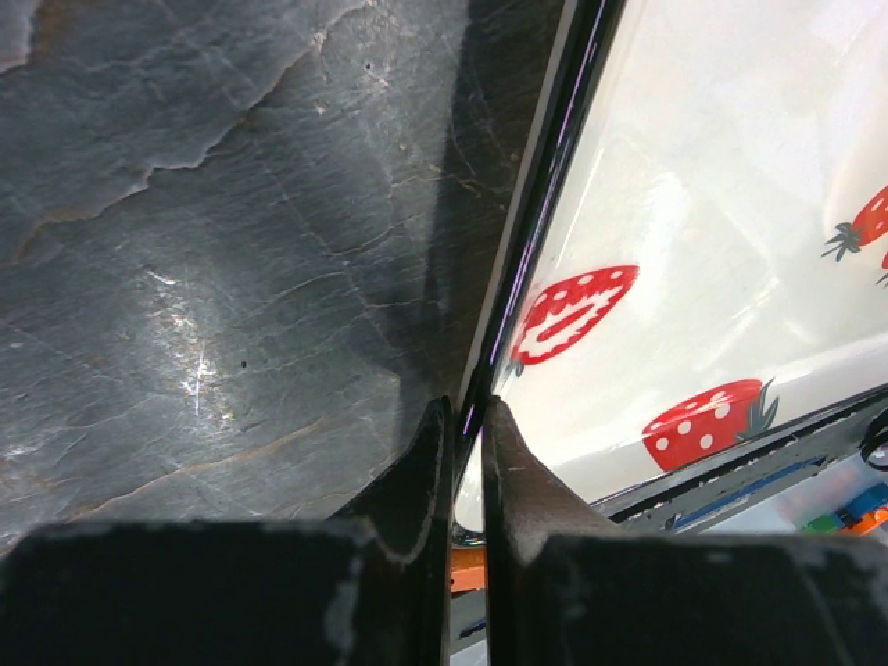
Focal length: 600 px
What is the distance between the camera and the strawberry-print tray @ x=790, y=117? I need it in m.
0.133 metres

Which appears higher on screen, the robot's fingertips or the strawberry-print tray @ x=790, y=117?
the strawberry-print tray @ x=790, y=117

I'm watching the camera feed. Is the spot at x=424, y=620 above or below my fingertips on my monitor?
below

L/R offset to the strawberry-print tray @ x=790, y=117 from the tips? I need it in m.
right: 0.072 metres

